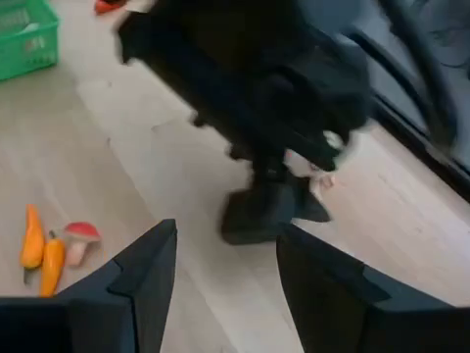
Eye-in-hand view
jaw tips to the small mushroom at <81, 231> forward along the gripper's pointing direction	128 mm
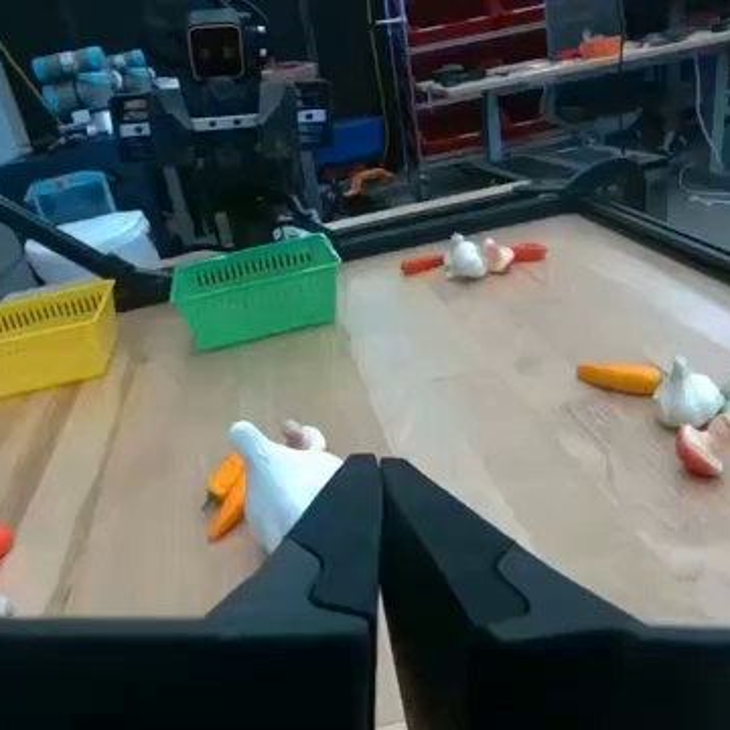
jaw tips to the white garlic at <690, 398> forward along the gripper's pointing direction	232 mm
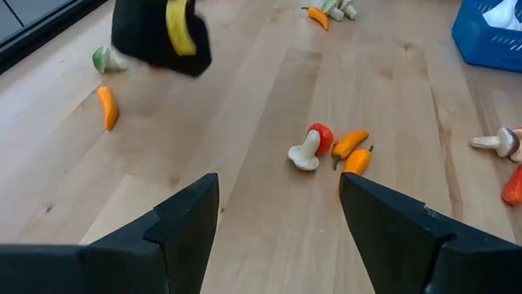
jaw tips to the red pepper at <513, 193> forward along the gripper's pointing direction	118 mm
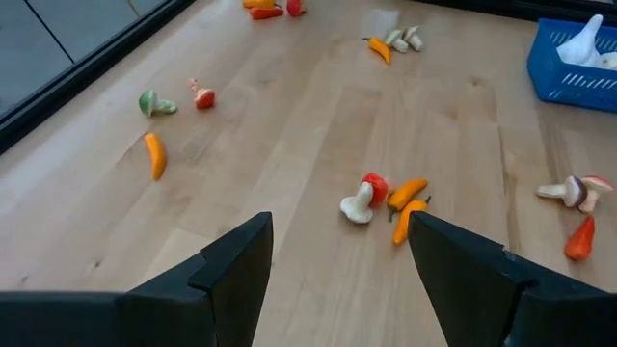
jaw tips to the red pepper at <576, 251> forward along the gripper's pointing direction	126 mm
